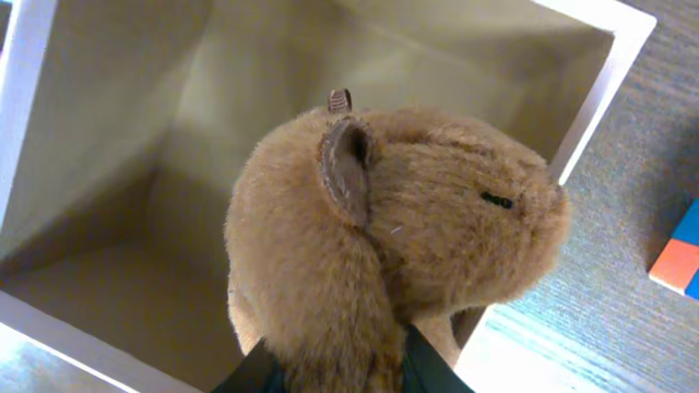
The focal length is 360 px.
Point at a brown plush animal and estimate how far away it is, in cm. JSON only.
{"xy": [397, 224], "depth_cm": 7.2}
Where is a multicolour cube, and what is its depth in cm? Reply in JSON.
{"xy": [675, 268], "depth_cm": 18.6}
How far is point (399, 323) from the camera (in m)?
0.077
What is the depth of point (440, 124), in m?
0.076
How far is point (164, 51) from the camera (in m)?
0.192
